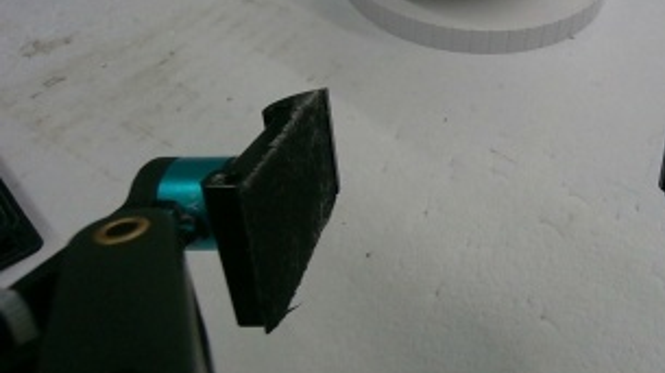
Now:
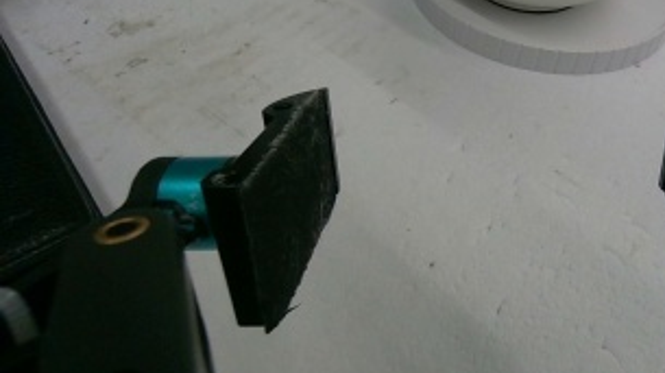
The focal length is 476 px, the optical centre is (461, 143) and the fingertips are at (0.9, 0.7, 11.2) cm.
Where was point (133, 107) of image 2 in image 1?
[51, 127]
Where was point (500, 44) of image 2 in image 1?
[431, 29]
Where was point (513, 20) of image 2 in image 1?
[444, 4]
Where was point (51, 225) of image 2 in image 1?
out of view
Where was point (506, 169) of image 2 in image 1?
[442, 152]
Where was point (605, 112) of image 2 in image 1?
[539, 87]
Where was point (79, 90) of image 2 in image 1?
out of view
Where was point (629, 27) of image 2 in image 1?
[560, 0]
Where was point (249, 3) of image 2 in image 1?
[173, 10]
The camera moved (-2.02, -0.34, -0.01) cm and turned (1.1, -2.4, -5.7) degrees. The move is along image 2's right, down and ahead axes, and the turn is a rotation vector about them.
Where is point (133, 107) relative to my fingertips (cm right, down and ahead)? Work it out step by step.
Same point in image 1: (51, 127)
Lens distortion: small
Corrected for the turn = (51, 127) rotated by (-1.1, 2.4, 5.7) degrees = (88, 98)
Disparity in x = 88 − 133 = -45 px
Pixels from centre = 88 − 461 = -373 px
Depth = (focal length × move right − pixels from centre × move ahead) ÷ disparity = (476 × (-2.02) − (-373) × (-0.01)) ÷ (-45) = (-961.52 − 3.73) ÷ (-45) = -965.25 ÷ (-45) = 21.4 cm
Right of the camera ≈ -14.9 cm
Down from the camera ≈ -1.7 cm
From the fingertips = (right, down, depth) − fingertips = (-14.9, -1.7, 21.4) − (0.9, 0.7, 11.2) = (-15.8, -2.4, 10.2) cm
Between the fingers? no
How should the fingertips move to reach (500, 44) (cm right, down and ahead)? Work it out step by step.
Same point in image 1: (431, 29)
Lens distortion: small
Corrected for the turn = (431, 29) rotated by (-1.1, 2.4, 5.7) degrees = (462, 37)
Disparity in x = 462 − 500 = -38 px
Pixels from centre = 462 − 461 = 1 px
Depth = (focal length × move right − pixels from centre × move ahead) ÷ disparity = (476 × (-2.02) − 1 × (-0.01)) ÷ (-38) = (-961.52 − (-0.01)) ÷ (-38) = -961.51 ÷ (-38) = 25.3 cm
Right of the camera = (x − centre x) × depth ÷ focal length = (500 − 461) × 25.3 ÷ 476 = 2.1 cm
Down from the camera = (y − centre y) × depth ÷ focal length = (44 − 143) × 25.3 ÷ 476 = -5.3 cm
From the fingertips = (right, down, depth) − fingertips = (2.1, -5.3, 25.3) − (0.9, 0.7, 11.2) = (1.2, -6.0, 14.1) cm
Between the fingers? no
